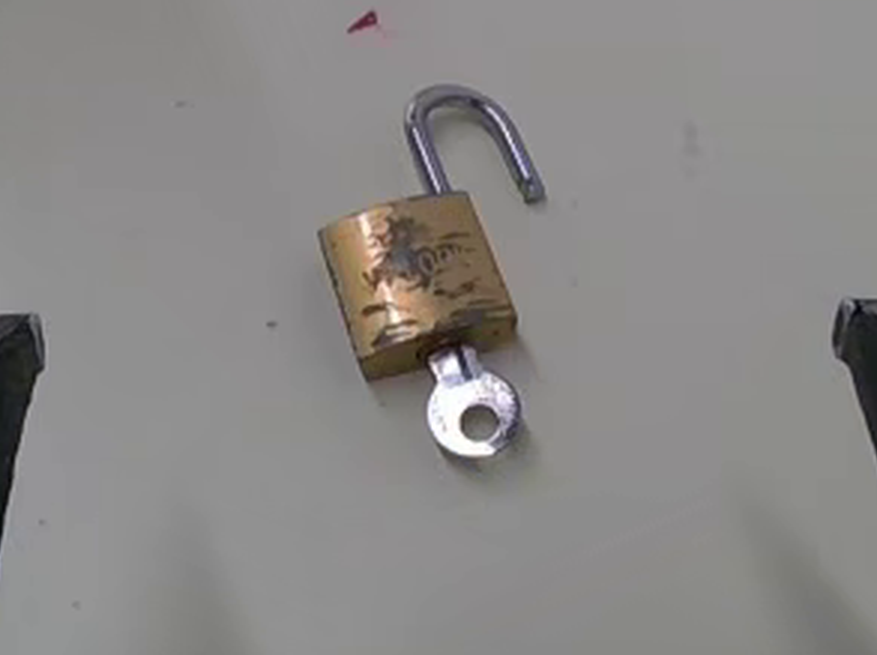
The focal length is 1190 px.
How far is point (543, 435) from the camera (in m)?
0.177
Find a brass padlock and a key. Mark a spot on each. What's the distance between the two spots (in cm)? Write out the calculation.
Brass padlock: pixel (417, 288), depth ≈ 17.3 cm
Key: pixel (465, 408), depth ≈ 17.4 cm
Offset in the image plane ≈ 1.9 cm
Depth offset = 17.4 - 17.3 = 0.1 cm
Total distance = sqrt(offset in the image plane^2 + depth offset^2) = sqrt(1.9^2 + 0.1^2) = 1.9 cm
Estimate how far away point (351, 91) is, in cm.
21.3
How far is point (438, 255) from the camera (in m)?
0.176
